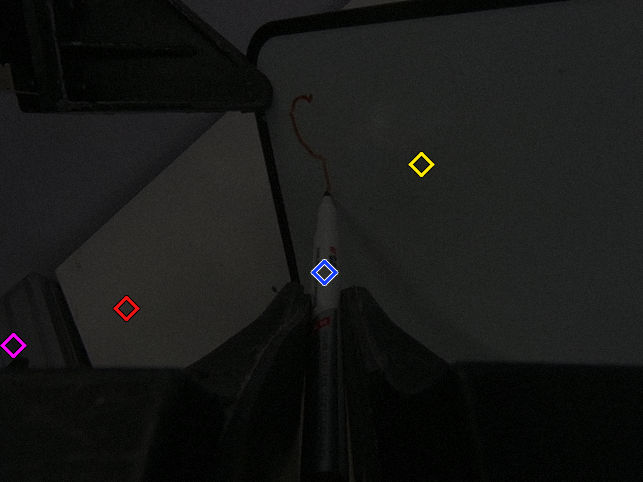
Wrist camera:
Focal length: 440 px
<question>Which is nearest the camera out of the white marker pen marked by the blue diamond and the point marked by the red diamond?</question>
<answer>the white marker pen marked by the blue diamond</answer>
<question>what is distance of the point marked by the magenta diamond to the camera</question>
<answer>18.8 inches</answer>
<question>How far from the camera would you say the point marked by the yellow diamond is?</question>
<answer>6.6 inches</answer>
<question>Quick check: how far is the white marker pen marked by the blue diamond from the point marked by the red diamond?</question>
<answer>13.7 inches</answer>
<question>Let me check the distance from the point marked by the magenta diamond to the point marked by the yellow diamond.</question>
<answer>19.9 inches</answer>
